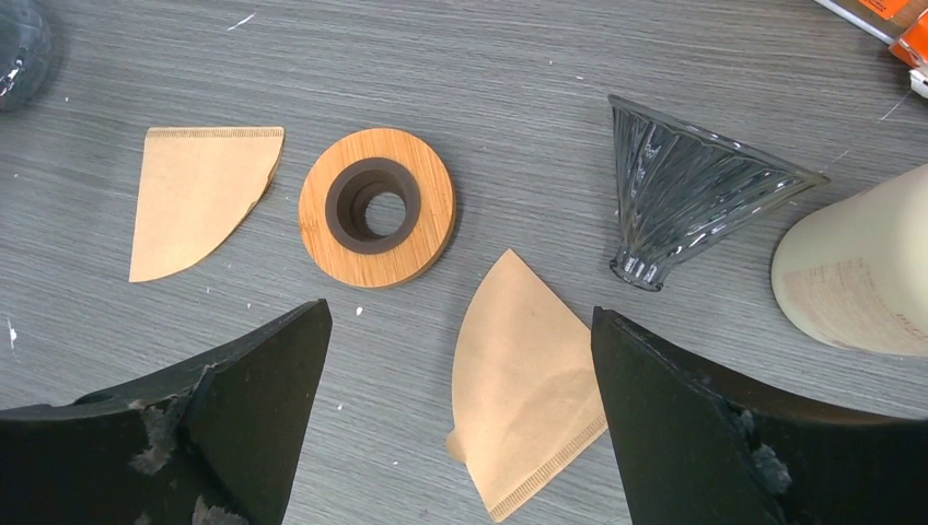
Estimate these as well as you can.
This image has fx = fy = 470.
To be in line with the tan paper coffee filter near (526, 404), the fingertips should slide 3.9 cm right.
The wooden disc near (372, 261) lies roughly 14.7 cm from the fingertips.
The axial distance from the jaws to the tan paper coffee filter near (526, 404) is 3.2 cm.
